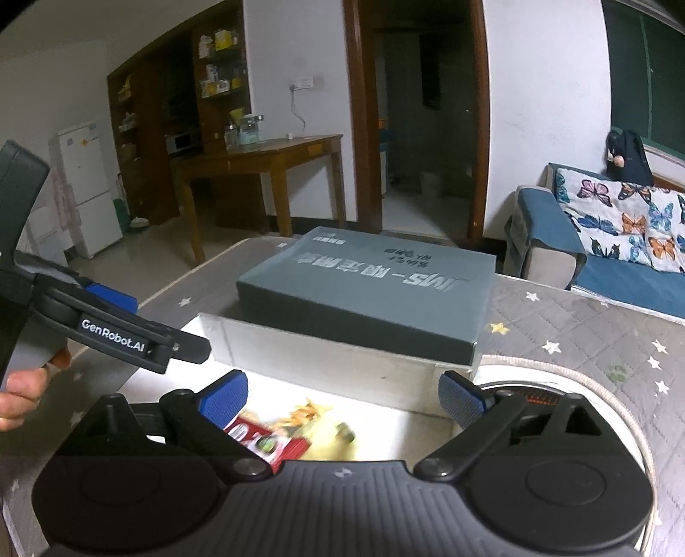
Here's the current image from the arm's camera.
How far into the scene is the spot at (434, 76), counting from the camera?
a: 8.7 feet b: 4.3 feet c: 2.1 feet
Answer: a: 8.7 feet
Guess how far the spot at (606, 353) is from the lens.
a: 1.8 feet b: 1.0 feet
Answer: b: 1.0 feet
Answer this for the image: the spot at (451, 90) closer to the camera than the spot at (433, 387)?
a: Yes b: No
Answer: b: No
